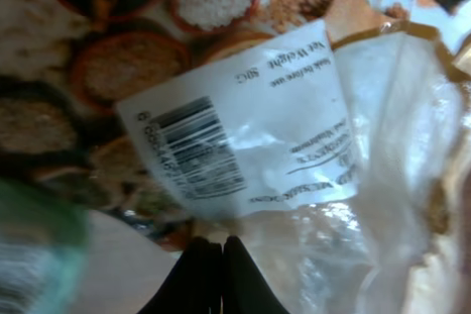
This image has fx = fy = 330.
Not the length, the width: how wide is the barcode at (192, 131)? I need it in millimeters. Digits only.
15
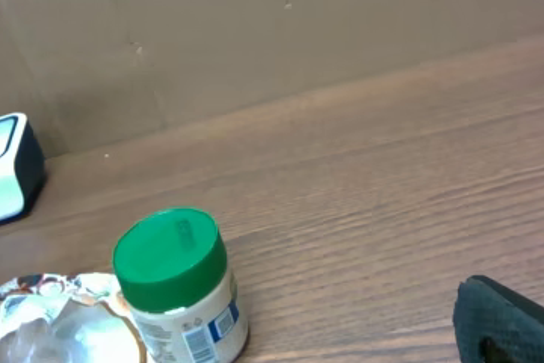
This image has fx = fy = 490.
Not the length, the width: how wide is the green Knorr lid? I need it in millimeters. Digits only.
62
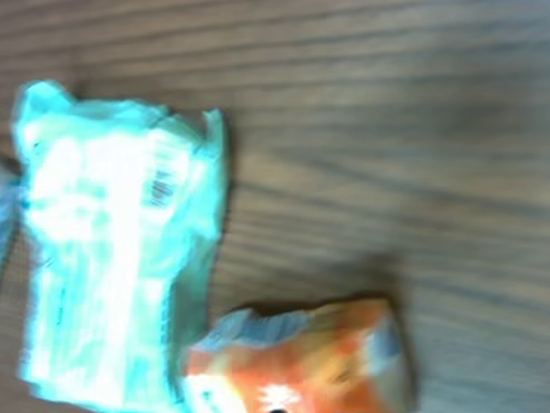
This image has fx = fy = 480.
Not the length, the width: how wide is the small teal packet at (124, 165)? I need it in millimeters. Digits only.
63
